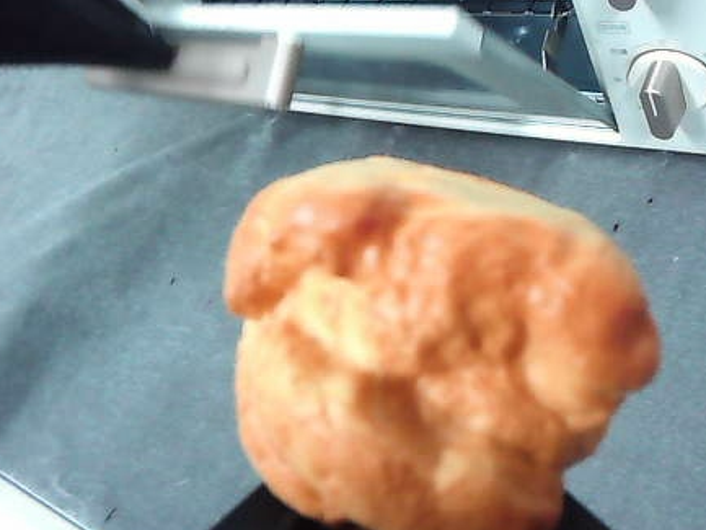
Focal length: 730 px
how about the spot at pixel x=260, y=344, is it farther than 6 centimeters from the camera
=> Yes.
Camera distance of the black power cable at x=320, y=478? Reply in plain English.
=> I don't see the black power cable anywhere in the frame.
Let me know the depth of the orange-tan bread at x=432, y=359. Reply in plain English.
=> About 7.6 centimeters.
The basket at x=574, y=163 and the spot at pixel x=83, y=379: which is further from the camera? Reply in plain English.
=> I can't see the basket here.
